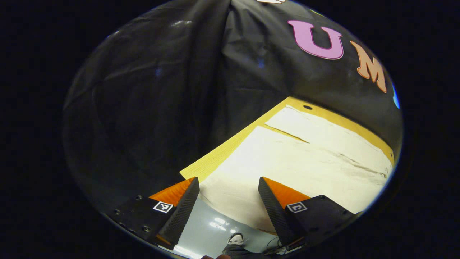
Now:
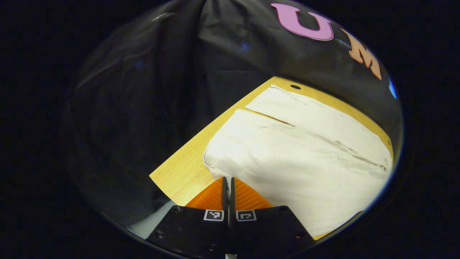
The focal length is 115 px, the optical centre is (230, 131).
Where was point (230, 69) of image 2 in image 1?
[249, 88]
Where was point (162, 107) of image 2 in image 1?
[183, 116]
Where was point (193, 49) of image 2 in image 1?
[216, 65]
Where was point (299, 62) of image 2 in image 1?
[313, 82]
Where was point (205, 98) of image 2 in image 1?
[223, 114]
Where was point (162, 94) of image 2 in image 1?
[185, 103]
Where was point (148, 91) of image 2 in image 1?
[172, 98]
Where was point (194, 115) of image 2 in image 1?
[211, 129]
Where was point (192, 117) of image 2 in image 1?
[208, 130]
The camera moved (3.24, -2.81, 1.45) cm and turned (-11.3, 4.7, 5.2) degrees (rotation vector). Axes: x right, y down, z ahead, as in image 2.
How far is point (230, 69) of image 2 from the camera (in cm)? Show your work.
In image 1: (249, 88)
Lens distortion: too large to triangulate
Depth by eye ≈ 58.6 cm
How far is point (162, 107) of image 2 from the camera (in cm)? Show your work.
In image 1: (183, 116)
Lens distortion: too large to triangulate
Depth by eye ≈ 42.7 cm
